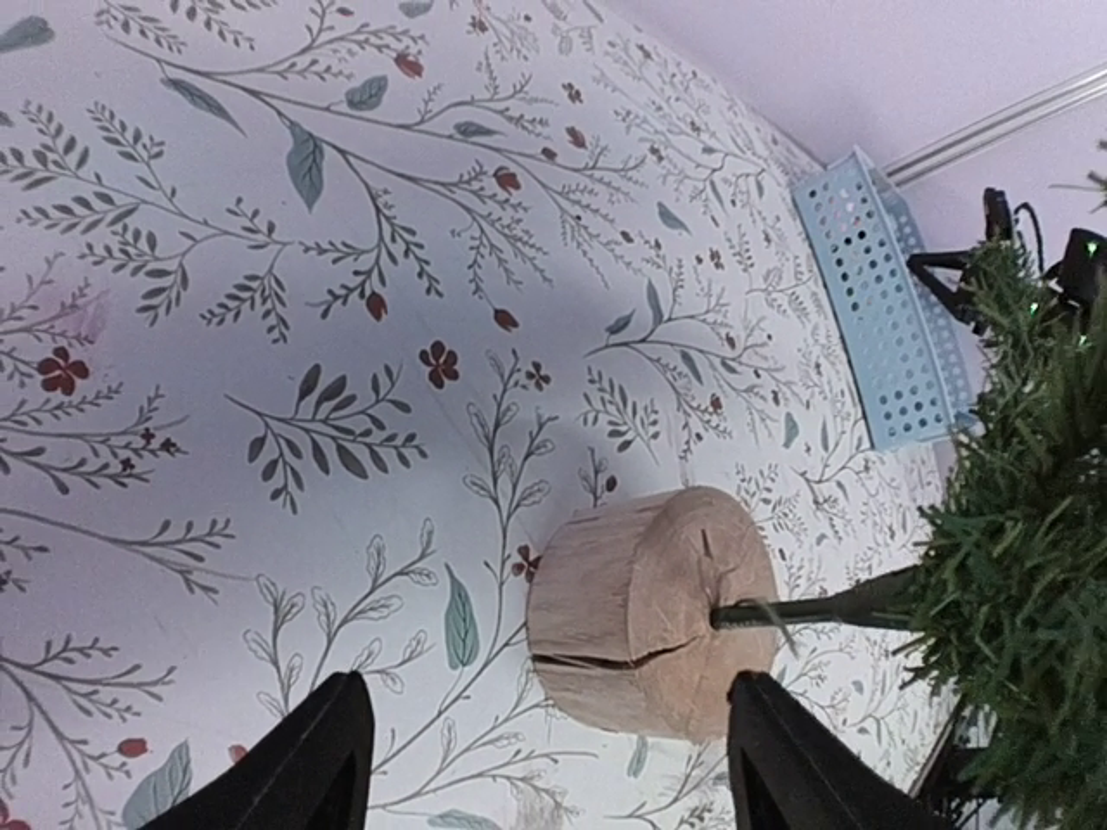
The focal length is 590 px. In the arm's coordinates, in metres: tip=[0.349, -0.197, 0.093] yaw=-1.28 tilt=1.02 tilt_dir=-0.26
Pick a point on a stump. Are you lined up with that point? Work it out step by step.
Stump: at (632, 657)
Spot straight below the gripper: (353, 664)
Offset right in the image ≈ 0.068 m
Offset up in the image ≈ 0.004 m
Image right, in the arm's axes = (cos(yaw), sin(yaw)) = (cos(-1.28), sin(-1.28)) = (0.287, -0.958)
Image up, in the arm's axes = (-sin(yaw), cos(yaw)) = (0.958, 0.287)
Move = offset right × image right + offset up × image up = 0.068 × (0.287, -0.958) + 0.004 × (0.958, 0.287) = (0.023, -0.064) m
Goal = tip + move = (0.349, -0.197) + (0.023, -0.064) = (0.372, -0.261) m
Distance to move = √(0.023² + (-0.064)²) = 0.068 m
Lined up (within 0.02 m)? 0.068 ≥ 0.02, so no
